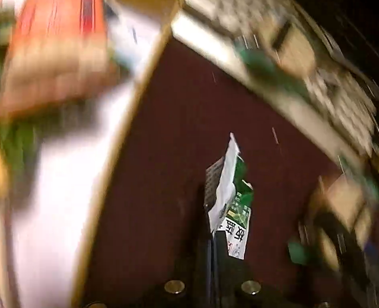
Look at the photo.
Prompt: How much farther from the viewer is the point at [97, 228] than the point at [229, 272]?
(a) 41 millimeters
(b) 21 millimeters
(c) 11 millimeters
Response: a

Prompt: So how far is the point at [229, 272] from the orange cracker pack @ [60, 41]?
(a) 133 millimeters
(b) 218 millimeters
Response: a

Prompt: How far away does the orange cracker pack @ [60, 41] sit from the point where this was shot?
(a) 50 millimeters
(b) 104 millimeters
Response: b

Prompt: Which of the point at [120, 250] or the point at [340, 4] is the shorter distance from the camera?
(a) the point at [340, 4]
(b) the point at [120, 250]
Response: b

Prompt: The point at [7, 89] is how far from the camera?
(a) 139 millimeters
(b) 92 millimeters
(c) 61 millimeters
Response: b

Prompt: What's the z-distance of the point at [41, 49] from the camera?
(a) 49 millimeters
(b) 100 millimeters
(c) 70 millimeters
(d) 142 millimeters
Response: b

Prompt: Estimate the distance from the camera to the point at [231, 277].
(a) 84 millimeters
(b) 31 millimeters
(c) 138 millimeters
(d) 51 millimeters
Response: a

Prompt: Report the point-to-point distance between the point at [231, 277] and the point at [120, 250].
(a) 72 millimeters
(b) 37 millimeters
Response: a

